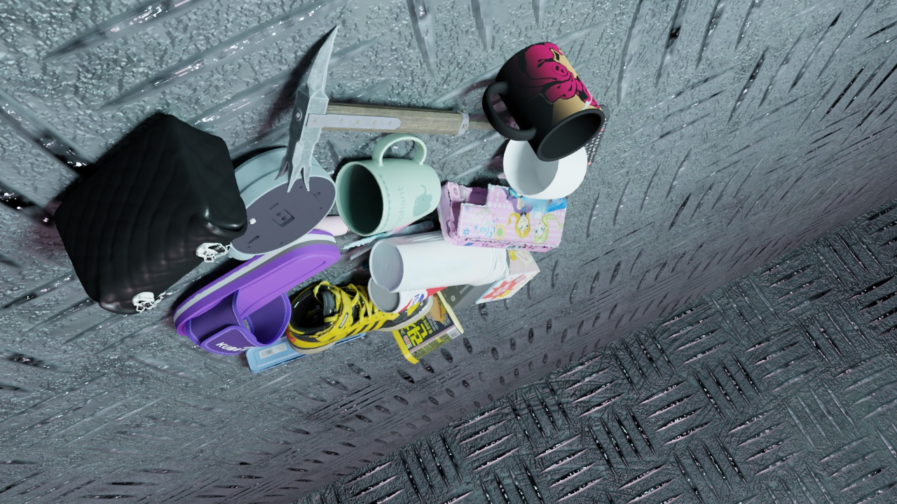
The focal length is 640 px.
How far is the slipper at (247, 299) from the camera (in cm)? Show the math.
Edge pixels: (178, 333), (335, 239)
True size across the line of sight ≈ 22.9 cm
Size in pixels = √((335 - 178)² + (333 - 239)²) = 183 px
Distance from the camera = focal length × true size / size in pixels = 640 × 22.9 / 183 = 80.1 cm
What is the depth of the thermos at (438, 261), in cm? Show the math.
Edge pixels: (369, 265), (506, 254)
True size across the line of sight ≈ 19.6 cm
Size in pixels = √((506 - 369)² + (265 - 254)²) = 137 px
Distance from the camera = focal length × true size / size in pixels = 640 × 19.6 / 137 = 91.6 cm
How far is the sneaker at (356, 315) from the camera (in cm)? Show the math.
Edge pixels: (286, 337), (432, 296)
True size across the line of sight ≈ 23.1 cm
Size in pixels = √((432 - 286)² + (337 - 296)²) = 152 px
Distance from the camera = focal length × true size / size in pixels = 640 × 23.1 / 152 = 97.3 cm
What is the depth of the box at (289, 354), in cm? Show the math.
Edge pixels: (251, 371), (364, 333)
True size across the line of sight ≈ 20.3 cm
Size in pixels = √((364 - 251)² + (371 - 333)²) = 119 px
Distance from the camera = focal length × true size / size in pixels = 640 × 20.3 / 119 = 109.2 cm
